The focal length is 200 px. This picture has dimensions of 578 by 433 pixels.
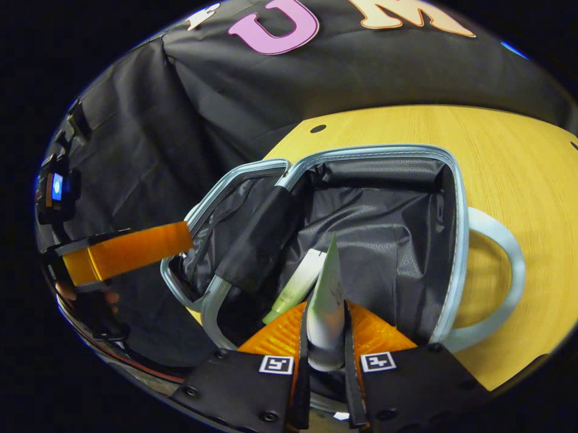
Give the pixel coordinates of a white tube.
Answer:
(328,282)

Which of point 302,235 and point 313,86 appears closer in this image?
point 302,235

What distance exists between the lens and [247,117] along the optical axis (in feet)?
2.240

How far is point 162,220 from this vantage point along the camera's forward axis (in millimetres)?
817

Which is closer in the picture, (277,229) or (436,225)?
(436,225)

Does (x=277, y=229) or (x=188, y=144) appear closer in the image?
(x=277, y=229)

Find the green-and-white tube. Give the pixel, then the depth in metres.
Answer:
(296, 285), 0.242 metres

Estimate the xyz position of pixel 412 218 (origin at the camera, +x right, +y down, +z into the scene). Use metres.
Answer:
(0.159, 0.002, 0.214)

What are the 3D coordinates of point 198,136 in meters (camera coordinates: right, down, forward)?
(-0.398, -0.381, 0.690)

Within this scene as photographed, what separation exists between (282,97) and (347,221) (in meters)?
0.582

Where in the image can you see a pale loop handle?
[518,271]

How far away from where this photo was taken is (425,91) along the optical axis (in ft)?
1.111

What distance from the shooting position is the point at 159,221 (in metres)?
0.805

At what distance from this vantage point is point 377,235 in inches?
9.01

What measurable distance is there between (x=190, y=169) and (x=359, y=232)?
799 millimetres

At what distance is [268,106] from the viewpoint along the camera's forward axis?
2.011 feet

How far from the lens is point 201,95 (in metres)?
0.606

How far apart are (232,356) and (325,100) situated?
0.704 m

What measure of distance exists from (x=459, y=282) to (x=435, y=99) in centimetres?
60.4

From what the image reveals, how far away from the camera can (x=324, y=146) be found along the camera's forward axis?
46.4cm
